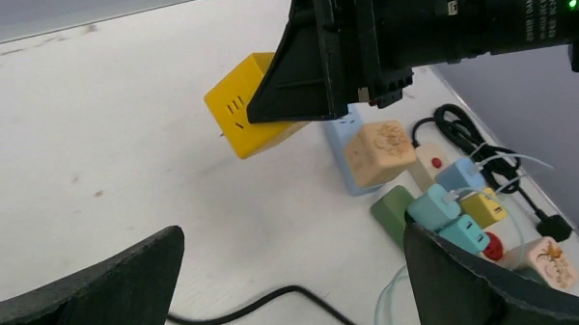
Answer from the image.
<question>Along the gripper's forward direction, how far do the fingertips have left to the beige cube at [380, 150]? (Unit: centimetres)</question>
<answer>20.3 centimeters in the pointing direction.</answer>
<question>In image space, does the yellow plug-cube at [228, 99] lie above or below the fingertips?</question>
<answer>In the camera image, the yellow plug-cube at [228, 99] is above the fingertips.</answer>
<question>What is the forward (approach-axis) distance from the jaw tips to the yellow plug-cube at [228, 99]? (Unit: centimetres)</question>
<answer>14.4 centimeters along the approach axis.</answer>
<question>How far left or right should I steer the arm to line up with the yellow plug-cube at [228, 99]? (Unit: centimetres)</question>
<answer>Roughly 5.5 centimeters to the left for the yellow plug-cube at [228, 99].</answer>
